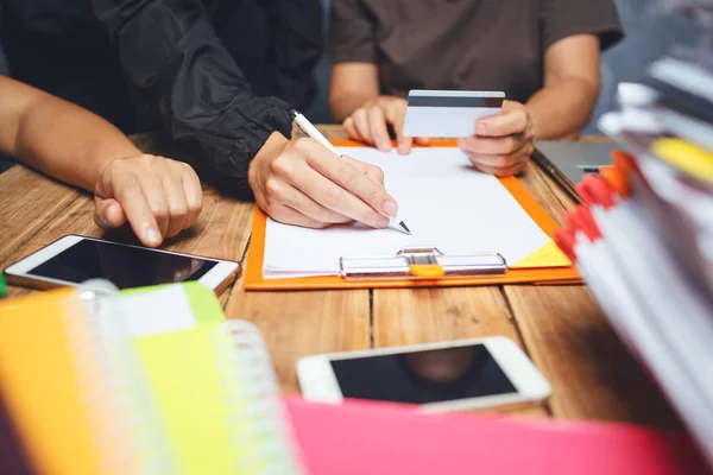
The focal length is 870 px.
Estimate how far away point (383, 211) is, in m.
0.640
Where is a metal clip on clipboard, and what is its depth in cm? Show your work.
Position in the image: (421, 265)
Edges: (340, 267), (506, 263)
Apparent size = √((506 - 340)² + (267 - 263)²) = 166 px
Actual size ≈ 11.3 cm
Depth = focal length × actual size / apparent size = 870 × 11.3 / 166 = 59.2 cm
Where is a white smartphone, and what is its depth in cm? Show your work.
Position in the image: (428, 377)
Edges: (297, 377), (542, 377)
Apparent size = 542 - 297 = 245 px
Actual size ≈ 13.8 cm
Depth = focal length × actual size / apparent size = 870 × 13.8 / 245 = 49.0 cm
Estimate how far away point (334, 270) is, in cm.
58.6
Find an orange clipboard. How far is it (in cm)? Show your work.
Position in the image: (412, 283)
Edges: (246, 266), (572, 266)
Apparent size = 572 - 246 = 326 px
Actual size ≈ 22.4 cm
Depth = focal length × actual size / apparent size = 870 × 22.4 / 326 = 59.8 cm
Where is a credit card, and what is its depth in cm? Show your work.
Position in the image: (449, 112)
Edges: (405, 119), (502, 103)
Apparent size = √((502 - 405)² + (119 - 103)²) = 98 px
Actual size ≈ 8.6 cm
Depth = focal length × actual size / apparent size = 870 × 8.6 / 98 = 76.3 cm
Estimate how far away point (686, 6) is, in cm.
42.1
